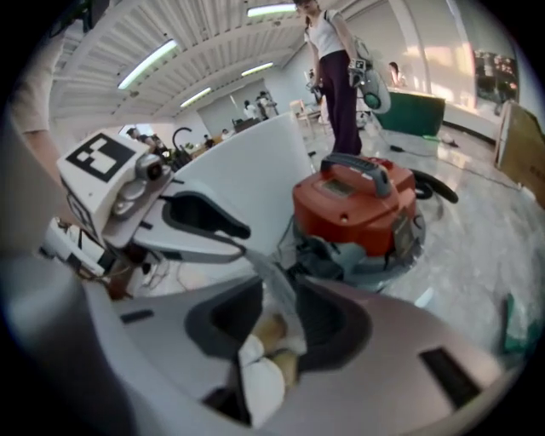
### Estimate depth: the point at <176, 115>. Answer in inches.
152.3

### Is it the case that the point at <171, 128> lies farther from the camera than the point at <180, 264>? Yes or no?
Yes

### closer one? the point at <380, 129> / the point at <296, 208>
point at <296, 208>

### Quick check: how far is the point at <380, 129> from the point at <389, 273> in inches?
90.5

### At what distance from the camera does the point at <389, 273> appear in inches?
6.3

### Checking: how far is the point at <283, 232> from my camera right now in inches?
24.1

